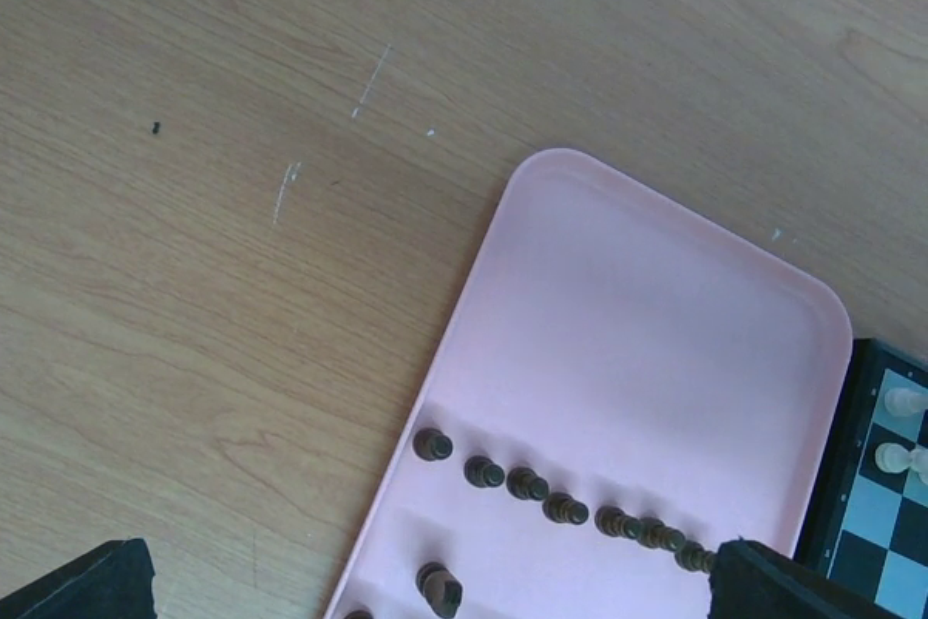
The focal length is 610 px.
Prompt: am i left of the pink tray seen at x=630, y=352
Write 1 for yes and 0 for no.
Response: 1

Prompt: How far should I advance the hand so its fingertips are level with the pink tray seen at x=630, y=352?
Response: 22.5 cm

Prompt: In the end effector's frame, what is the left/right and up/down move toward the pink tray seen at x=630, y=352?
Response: right 10.7 cm / down 6.1 cm

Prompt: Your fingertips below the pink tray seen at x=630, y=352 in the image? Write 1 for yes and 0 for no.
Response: 1

